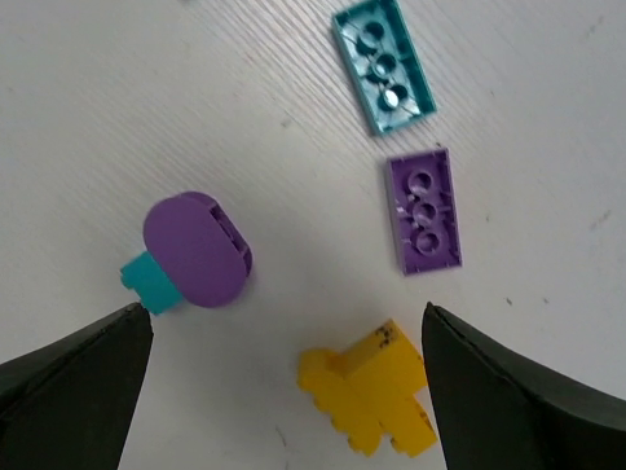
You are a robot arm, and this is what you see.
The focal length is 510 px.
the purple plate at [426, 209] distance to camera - 0.28 meters
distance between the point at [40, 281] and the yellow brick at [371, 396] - 0.20 meters
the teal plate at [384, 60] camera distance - 0.26 meters
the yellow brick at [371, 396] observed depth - 0.27 meters
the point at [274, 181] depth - 0.29 meters
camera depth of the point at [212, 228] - 0.26 meters
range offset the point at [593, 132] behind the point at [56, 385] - 0.19 meters
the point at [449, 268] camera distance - 0.27 meters
